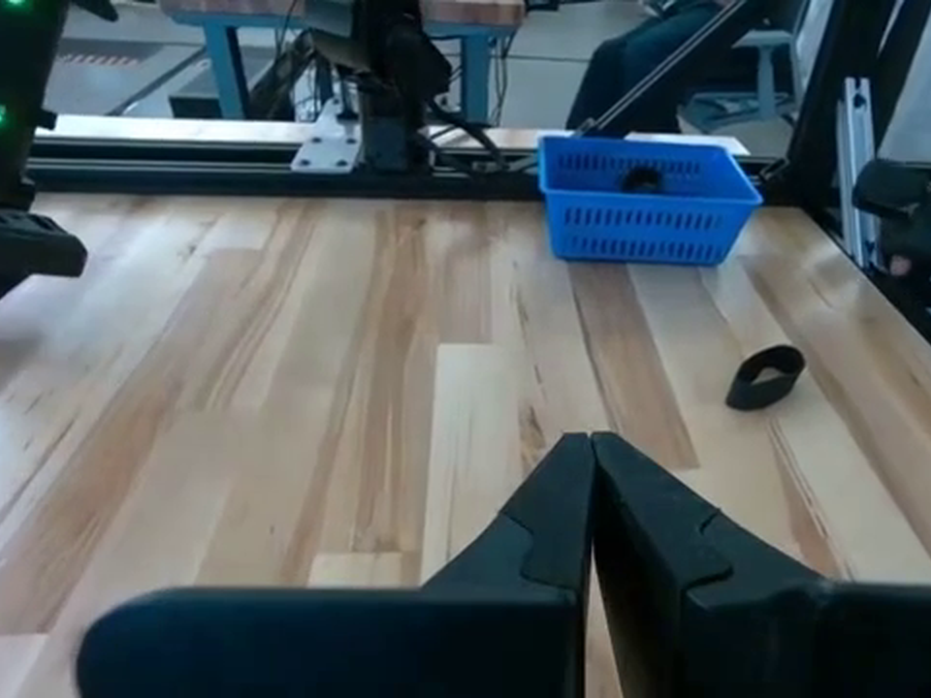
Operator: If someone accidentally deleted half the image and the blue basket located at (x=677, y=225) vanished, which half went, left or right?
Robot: right
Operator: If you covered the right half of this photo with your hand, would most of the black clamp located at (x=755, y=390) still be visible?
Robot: no
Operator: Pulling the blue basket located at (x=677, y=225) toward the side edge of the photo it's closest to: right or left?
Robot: right
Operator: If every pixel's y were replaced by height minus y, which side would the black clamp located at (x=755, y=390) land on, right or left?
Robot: right
